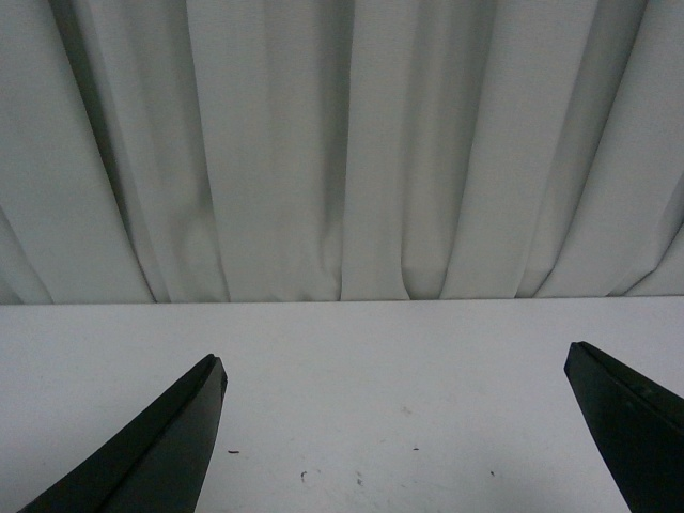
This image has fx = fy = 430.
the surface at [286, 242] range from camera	0.485 metres
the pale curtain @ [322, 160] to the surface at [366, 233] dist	0.094 metres
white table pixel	[374, 386]
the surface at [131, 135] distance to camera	0.407 metres
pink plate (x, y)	can't see any pink plate
